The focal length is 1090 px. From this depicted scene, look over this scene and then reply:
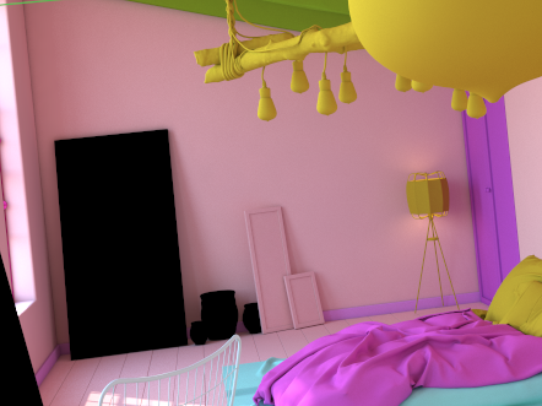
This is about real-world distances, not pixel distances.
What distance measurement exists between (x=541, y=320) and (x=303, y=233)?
13.9ft

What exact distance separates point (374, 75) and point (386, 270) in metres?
2.11

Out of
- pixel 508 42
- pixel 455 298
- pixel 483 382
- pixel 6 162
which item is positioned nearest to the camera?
pixel 508 42

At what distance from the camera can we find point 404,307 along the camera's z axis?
1173cm

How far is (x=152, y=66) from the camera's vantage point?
1146cm

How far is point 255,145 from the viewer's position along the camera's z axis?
1157 centimetres

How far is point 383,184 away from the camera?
11.7 meters

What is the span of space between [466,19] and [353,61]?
37.3 ft

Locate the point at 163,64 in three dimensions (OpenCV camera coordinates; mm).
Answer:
(-1115, -1452, 11464)

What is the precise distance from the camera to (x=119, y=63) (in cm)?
1143

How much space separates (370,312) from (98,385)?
3280mm

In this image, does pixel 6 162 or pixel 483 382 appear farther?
pixel 6 162

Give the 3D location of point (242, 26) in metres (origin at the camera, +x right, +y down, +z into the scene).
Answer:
(-0.30, -1.87, 11.50)

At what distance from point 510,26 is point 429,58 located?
0.03 metres

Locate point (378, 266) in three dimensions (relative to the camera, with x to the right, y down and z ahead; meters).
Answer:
(1.16, 0.69, 11.71)

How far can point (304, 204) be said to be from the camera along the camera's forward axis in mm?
11627

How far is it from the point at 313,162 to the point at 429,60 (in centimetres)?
1125

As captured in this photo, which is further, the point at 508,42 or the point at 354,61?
the point at 354,61

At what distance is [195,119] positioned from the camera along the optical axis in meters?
11.5

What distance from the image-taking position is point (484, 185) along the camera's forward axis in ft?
36.5

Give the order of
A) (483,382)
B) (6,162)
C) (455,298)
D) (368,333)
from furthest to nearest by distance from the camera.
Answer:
1. (455,298)
2. (6,162)
3. (368,333)
4. (483,382)

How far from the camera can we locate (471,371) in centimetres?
724
